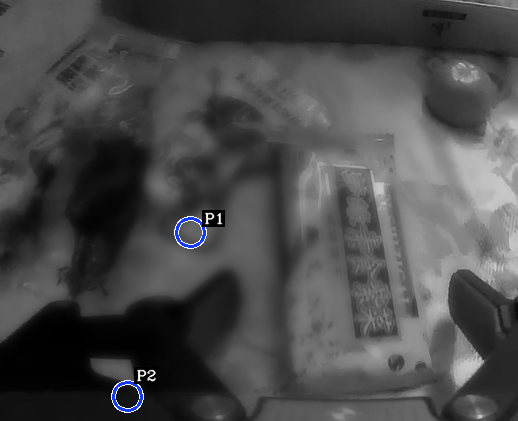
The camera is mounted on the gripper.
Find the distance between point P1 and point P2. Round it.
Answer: 4 in
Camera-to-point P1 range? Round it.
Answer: 7 in
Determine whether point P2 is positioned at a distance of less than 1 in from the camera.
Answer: no
